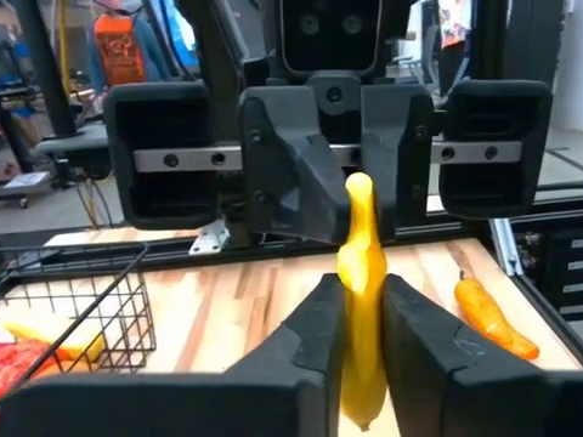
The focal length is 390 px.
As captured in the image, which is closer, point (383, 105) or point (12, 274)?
point (383, 105)

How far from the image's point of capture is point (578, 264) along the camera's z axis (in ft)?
1.90

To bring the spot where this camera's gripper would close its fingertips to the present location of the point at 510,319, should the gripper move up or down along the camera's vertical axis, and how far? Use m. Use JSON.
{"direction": "down", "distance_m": 0.093}

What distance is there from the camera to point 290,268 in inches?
22.79

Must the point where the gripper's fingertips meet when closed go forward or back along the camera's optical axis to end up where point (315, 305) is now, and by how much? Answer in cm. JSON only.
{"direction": "back", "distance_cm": 2.4}

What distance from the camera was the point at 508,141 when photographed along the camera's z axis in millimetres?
170

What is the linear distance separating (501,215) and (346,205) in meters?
0.11

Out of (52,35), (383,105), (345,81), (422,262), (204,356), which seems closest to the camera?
(383,105)

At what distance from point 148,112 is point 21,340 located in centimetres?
40.6

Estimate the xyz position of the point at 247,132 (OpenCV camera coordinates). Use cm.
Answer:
(-1.7, -3.3, 15.4)

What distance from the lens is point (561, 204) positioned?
58.9 cm

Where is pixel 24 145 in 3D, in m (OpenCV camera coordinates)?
(-2.327, -0.644, 3.638)

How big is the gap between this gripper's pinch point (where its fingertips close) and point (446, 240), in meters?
0.53

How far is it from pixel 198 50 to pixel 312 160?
1.357 ft

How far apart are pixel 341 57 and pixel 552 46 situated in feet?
10.59

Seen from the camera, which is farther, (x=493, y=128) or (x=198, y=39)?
(x=198, y=39)

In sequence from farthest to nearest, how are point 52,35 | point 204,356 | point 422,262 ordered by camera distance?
point 52,35
point 422,262
point 204,356

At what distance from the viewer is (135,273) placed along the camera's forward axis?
0.63m

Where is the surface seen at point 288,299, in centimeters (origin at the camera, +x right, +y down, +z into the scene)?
(-0.3, 10.5, 51.4)

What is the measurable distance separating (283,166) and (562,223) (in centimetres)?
59.0

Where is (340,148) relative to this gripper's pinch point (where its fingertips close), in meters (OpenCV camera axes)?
(0.002, -0.050, 0.061)

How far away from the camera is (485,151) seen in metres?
0.17

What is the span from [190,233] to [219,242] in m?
0.10

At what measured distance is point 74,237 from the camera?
2.631 feet

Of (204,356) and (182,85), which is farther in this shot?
(204,356)

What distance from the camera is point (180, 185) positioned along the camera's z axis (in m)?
0.19

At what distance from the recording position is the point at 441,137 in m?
0.18
